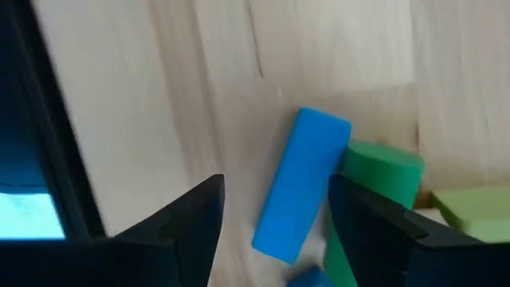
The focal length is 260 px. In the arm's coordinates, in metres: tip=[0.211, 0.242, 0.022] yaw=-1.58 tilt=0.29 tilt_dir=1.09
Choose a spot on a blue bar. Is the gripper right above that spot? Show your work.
Blue bar: pixel (303, 187)
Going straight down, the gripper lands at: (285, 178)
Offset right in the image ≈ 0.008 m
Offset up in the image ≈ -0.005 m
Image right, in the arm's axes = (cos(yaw), sin(yaw)) = (cos(-1.58), sin(-1.58)) = (-0.009, -1.000)
Image up, in the arm's axes = (-sin(yaw), cos(yaw)) = (1.000, -0.009)
Move = offset right × image right + offset up × image up = 0.008 × (-0.009, -1.000) + (-0.005) × (1.000, -0.009) = (-0.005, -0.008) m
Target = tip + move = (0.211, 0.242) + (-0.005, -0.008) = (0.206, 0.234) m
Length of the move = √((-0.005)² + (-0.008)²) = 0.009 m
Lined up (within 0.02 m)? 0.009 < 0.02, so yes
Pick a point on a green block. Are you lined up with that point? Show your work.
Green block: pixel (381, 182)
Going straight down, the gripper lands at: (285, 178)
Offset right in the image ≈ 0.038 m
Offset up in the image ≈ 0.005 m
Image right, in the arm's axes = (cos(yaw), sin(yaw)) = (cos(-1.58), sin(-1.58)) = (-0.009, -1.000)
Image up, in the arm's axes = (-sin(yaw), cos(yaw)) = (1.000, -0.009)
Move = offset right × image right + offset up × image up = 0.038 × (-0.009, -1.000) + 0.005 × (1.000, -0.009) = (0.005, -0.038) m
Target = tip + move = (0.211, 0.242) + (0.005, -0.038) = (0.216, 0.204) m
Length of the move = √(0.005² + (-0.038)²) = 0.038 m
Lined up (within 0.02 m)? 0.038 ≥ 0.02, so no
